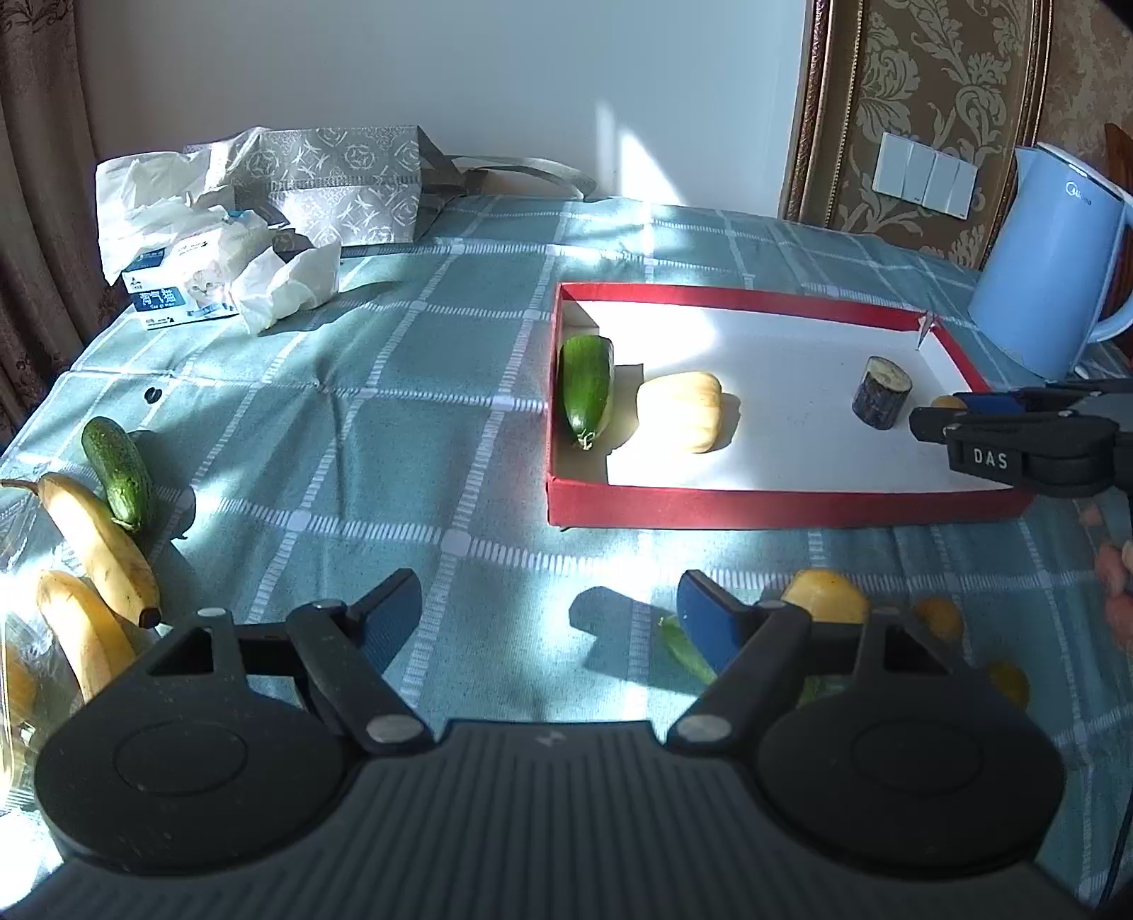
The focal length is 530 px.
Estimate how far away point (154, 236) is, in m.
0.353
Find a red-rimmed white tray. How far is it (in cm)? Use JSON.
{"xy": [792, 458], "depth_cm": 28.3}
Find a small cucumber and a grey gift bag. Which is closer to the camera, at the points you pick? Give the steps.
Small cucumber: pixel (588, 356), depth ≈ 29.4 cm
Grey gift bag: pixel (360, 187), depth ≈ 45.0 cm
Compare the depths: 29.4 < 45.0
Answer: small cucumber
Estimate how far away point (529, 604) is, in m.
0.226
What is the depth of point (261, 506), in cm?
25.9
